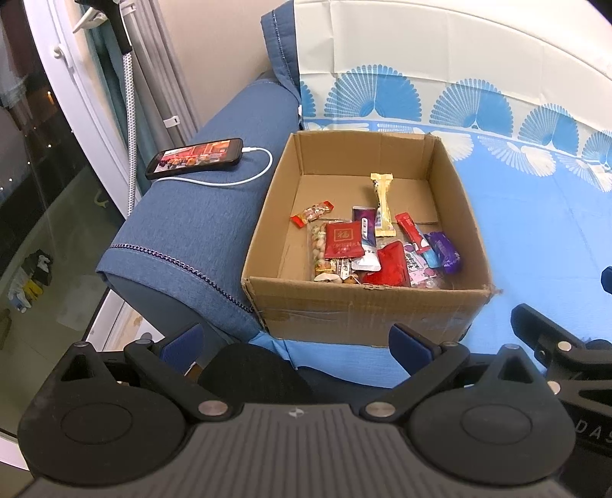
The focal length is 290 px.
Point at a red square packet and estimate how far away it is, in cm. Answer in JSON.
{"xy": [343, 241], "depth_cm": 39.4}
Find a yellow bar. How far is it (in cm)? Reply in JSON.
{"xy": [383, 204], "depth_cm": 44.1}
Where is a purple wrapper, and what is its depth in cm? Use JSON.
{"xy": [442, 251], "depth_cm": 36.5}
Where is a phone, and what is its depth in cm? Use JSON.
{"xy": [196, 158], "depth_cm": 40.3}
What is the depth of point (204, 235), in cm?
33.7
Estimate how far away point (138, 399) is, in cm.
5.6
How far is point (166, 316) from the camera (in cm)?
33.6
